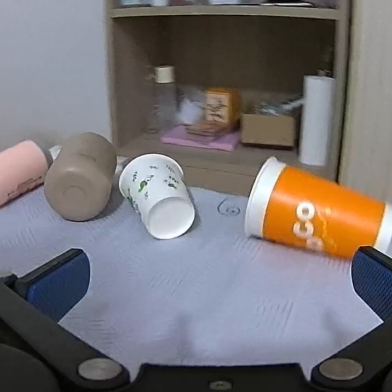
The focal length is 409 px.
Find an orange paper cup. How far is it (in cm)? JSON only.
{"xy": [320, 214], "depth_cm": 35.9}
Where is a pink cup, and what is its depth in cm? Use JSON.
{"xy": [6, 181], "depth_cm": 45.0}
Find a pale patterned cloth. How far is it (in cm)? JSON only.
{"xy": [202, 273], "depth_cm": 36.3}
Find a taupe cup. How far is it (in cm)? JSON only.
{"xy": [79, 184], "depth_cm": 41.5}
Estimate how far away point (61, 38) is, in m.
1.26
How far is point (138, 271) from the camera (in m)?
0.36
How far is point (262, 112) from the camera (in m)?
0.92
